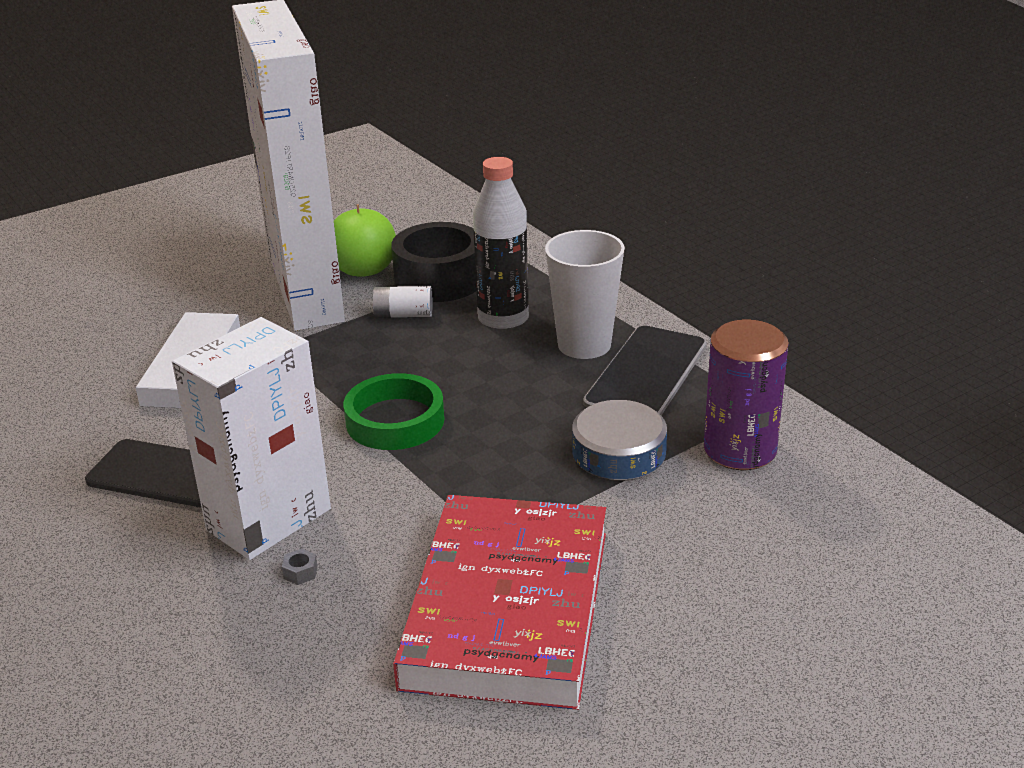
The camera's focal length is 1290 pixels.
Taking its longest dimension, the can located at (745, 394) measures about 5.2 in.
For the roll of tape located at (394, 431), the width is 3.6 in.
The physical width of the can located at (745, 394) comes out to 2.6 in.
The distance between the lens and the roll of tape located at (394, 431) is 46.4 in.
